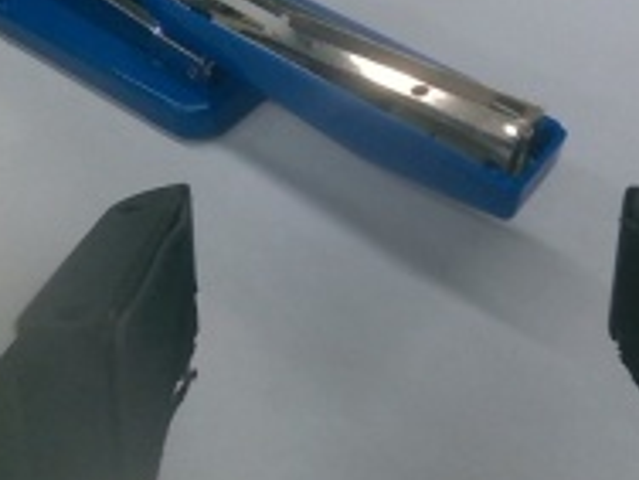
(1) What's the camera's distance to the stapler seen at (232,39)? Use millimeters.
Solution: Around 183 millimeters
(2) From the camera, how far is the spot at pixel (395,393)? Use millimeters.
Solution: Around 161 millimeters
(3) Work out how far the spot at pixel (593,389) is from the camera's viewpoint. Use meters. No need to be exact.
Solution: Around 0.16 meters
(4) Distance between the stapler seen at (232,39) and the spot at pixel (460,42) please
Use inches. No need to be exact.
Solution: Around 3 inches
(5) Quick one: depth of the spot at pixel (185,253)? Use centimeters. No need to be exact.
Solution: Around 9 centimeters
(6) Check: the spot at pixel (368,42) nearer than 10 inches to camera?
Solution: Yep
